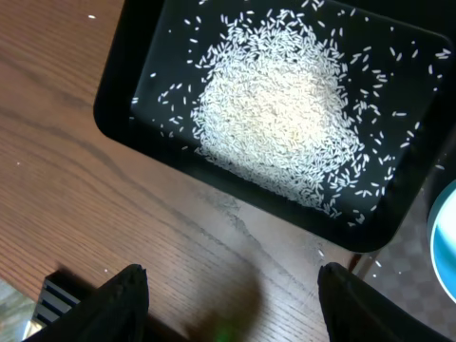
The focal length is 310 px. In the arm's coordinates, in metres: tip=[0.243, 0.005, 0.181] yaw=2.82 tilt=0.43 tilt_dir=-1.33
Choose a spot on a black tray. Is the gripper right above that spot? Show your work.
Black tray: pixel (452, 24)
Where the gripper would land: (279, 190)
Offset right in the picture ≈ 0.121 m
Offset up in the picture ≈ 0.130 m
Picture right, in the arm's axes = (cos(yaw), sin(yaw)) = (cos(2.82), sin(2.82)) = (-0.949, 0.316)
Picture up, in the arm's axes = (-sin(yaw), cos(yaw)) = (-0.316, -0.949)
Move = offset right * picture right + offset up * picture up = 0.121 * (-0.949, 0.316) + 0.130 * (-0.316, -0.949) = (-0.156, -0.085) m
Target = tip + move = (0.243, 0.005) + (-0.156, -0.085) = (0.087, -0.080) m
Length of the move = sqrt((-0.156)^2 + (-0.085)^2) = 0.178 m
Lined up (within 0.02 m)? 0.178 >= 0.02, so no
